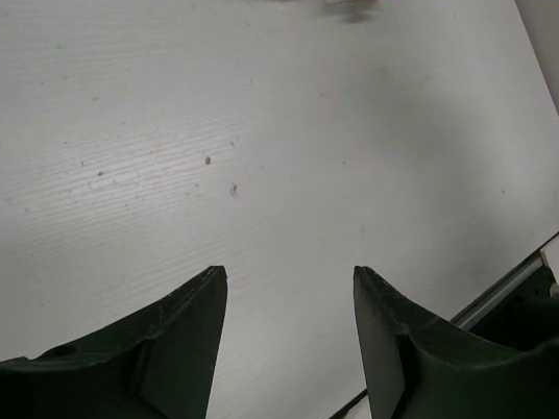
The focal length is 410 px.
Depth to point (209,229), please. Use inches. 11.1 in.
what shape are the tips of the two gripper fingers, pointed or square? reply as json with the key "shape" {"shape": "pointed"}
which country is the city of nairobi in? kenya
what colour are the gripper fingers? black
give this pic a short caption gripper over a nearly bare, speckled surface
